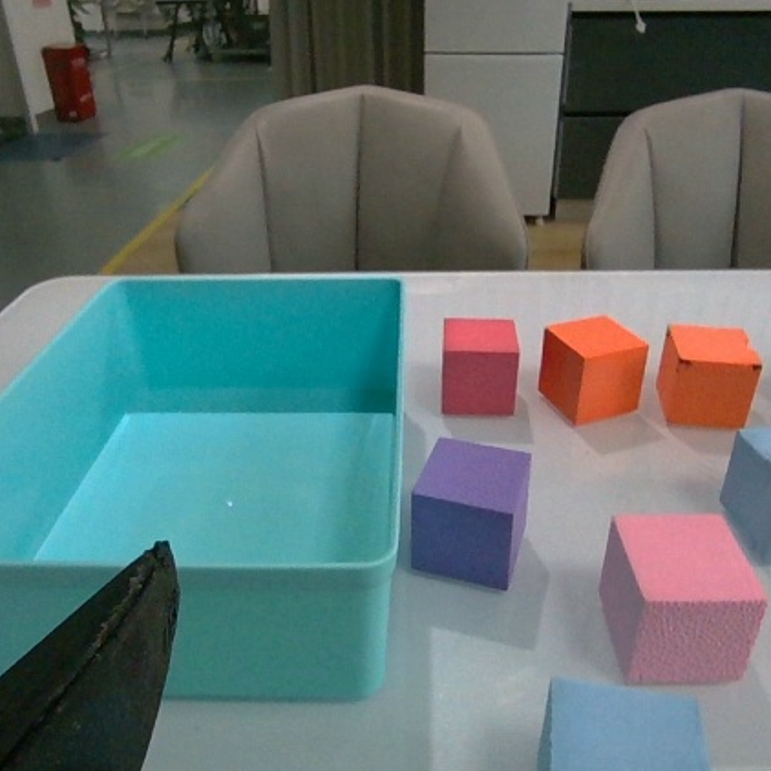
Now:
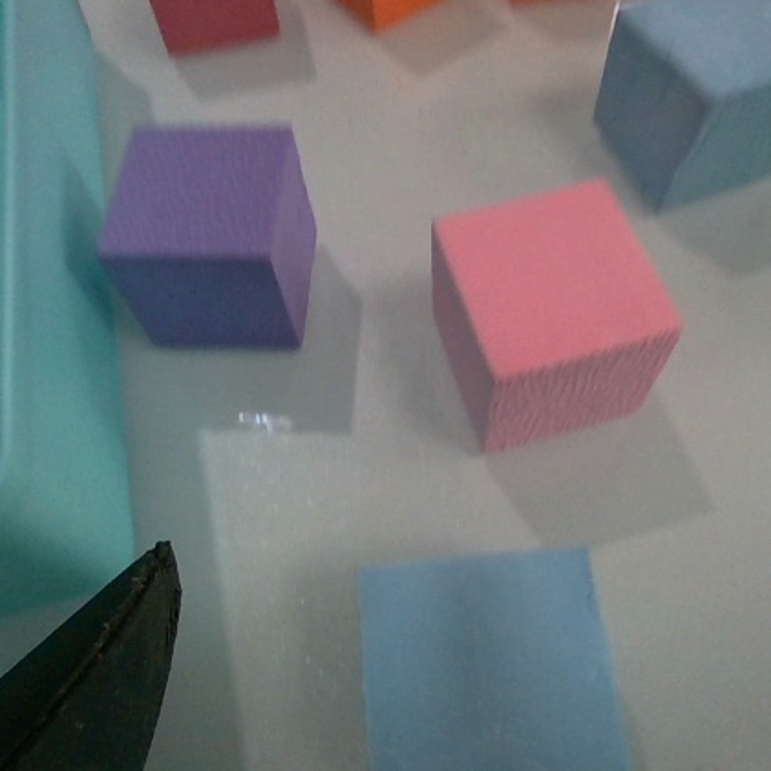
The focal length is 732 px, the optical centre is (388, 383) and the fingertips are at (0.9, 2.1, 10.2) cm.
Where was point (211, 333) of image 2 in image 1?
[452, 566]
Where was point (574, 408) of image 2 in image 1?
[694, 653]
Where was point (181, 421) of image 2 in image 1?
[419, 617]
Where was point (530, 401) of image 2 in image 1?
[665, 632]
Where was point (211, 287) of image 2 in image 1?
[468, 529]
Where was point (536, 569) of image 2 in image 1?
[665, 706]
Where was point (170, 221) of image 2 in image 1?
[457, 485]
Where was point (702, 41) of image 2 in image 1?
out of view
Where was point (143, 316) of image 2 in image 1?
[414, 545]
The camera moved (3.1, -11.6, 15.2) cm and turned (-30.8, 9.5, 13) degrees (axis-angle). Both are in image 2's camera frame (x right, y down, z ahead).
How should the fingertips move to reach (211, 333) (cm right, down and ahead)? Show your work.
Match in image 1: (452, 566)
Lens distortion: small
Corrected for the turn = (452, 566) rotated by (30.8, -9.5, -13) degrees = (322, 160)
Parallax in y = 160 − 333 = -173 px
Pixels from centre = 160 − 383 = -223 px
Depth = (focal length × move down − pixels from centre × move ahead) ÷ parallax = (732 × (-11.6) − (-223) × 15.2) ÷ (-173) = (-8491.2 − (-3389.6)) ÷ (-173) = -5101.6 ÷ (-173) = 29.5 cm
Right of the camera = (x − centre x) × depth ÷ focal length = (211 − 388) × 29.5 ÷ 732 = -7.1 cm
Down from the camera = (y − centre y) × depth ÷ focal length = (333 − 383) × 29.5 ÷ 732 = -2.0 cm
Offset = (right, down, depth) − fingertips = (-7.1, -2.0, 29.5) − (0.9, 2.1, 10.2) = (-8.0, -4.1, 19.3) cm
Between the fingers? no
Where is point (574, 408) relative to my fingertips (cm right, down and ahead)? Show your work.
Match in image 1: (694, 653)
Lens distortion: small
Corrected for the turn = (694, 653) rotated by (30.8, -9.5, -13) degrees = (557, 189)
Parallax in y = 189 − 408 = -219 px
Pixels from centre = 189 − 383 = -194 px
Depth = (focal length × move down − pixels from centre × move ahead) ÷ parallax = (732 × (-11.6) − (-194) × 15.2) ÷ (-219) = (-8491.2 − (-2948.8)) ÷ (-219) = -5542.4 ÷ (-219) = 25.3 cm
Right of the camera = (x − centre x) × depth ÷ focal length = (574 − 388) × 25.3 ÷ 732 = 6.4 cm
Down from the camera = (y − centre y) × depth ÷ focal length = (408 − 383) × 25.3 ÷ 732 = 0.9 cm
Offset = (right, down, depth) − fingertips = (6.4, 0.9, 25.3) − (0.9, 2.1, 10.2) = (5.5, -1.2, 15.1) cm
Between the fingers? no
